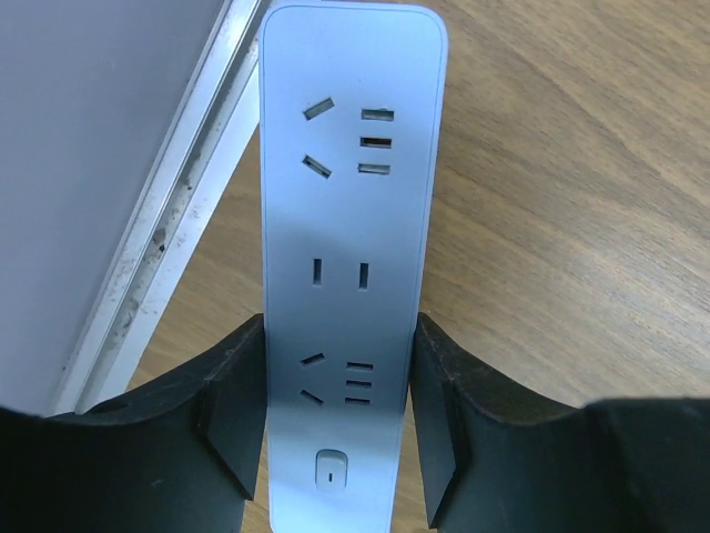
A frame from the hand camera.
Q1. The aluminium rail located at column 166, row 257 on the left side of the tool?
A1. Yes.

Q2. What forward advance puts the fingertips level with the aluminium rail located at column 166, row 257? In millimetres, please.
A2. 37 mm.

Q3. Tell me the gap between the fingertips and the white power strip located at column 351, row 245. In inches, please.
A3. 1.6 in.

